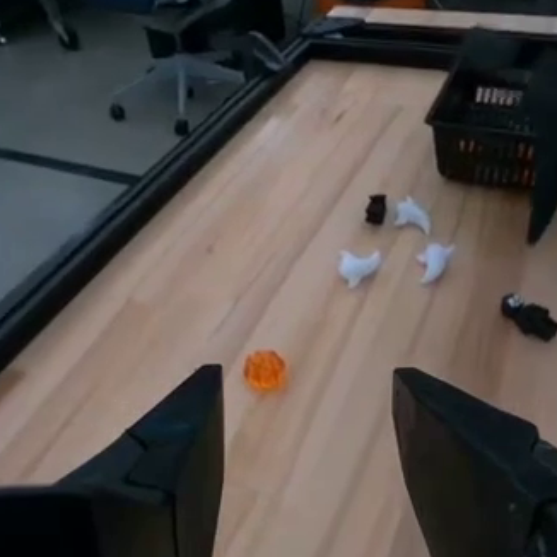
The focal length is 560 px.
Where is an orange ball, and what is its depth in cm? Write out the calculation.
Pixel: (265, 366)
Opposite edges: (243, 370), (286, 370)
Apparent size = 286 - 243 = 43 px
Physical size ~ 2.4 cm
Distance = focal length * physical size / apparent size = 560 * 2.4 / 43 = 31.3 cm
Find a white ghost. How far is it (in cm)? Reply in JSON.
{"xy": [356, 267], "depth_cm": 36.2}
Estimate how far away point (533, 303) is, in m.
0.336
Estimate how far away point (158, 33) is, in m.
2.710
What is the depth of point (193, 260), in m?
0.397
